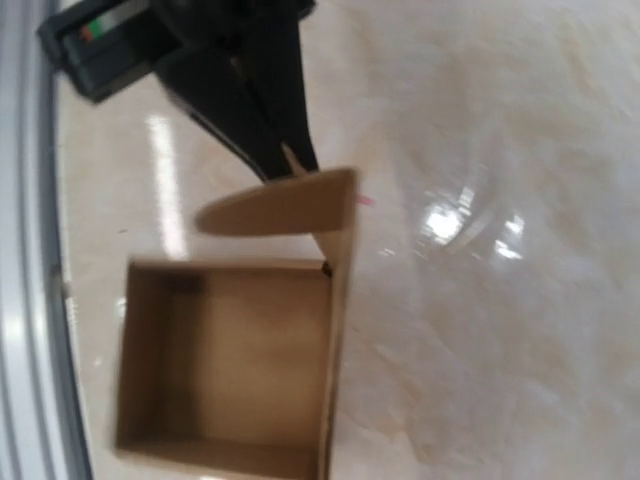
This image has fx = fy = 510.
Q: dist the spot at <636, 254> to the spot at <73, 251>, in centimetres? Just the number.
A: 38.0
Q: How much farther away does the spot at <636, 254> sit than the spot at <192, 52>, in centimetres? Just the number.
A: 15.5
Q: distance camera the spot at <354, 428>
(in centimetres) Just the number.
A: 30.0
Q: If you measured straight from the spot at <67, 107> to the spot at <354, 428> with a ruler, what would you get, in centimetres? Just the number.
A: 31.2
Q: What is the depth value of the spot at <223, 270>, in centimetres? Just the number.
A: 30.5
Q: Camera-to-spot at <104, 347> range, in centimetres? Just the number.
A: 32.9
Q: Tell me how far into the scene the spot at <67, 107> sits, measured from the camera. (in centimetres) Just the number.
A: 36.4
